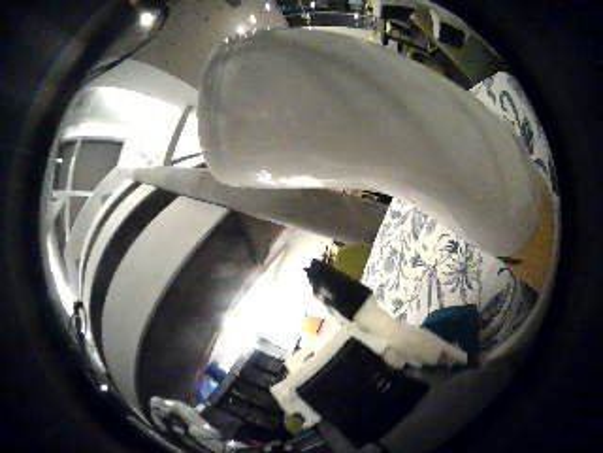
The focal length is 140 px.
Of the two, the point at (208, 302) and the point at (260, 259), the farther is the point at (260, 259).
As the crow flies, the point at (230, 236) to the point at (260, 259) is 1.38m.
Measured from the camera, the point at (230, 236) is 2.13m away.
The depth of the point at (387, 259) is 0.43m.
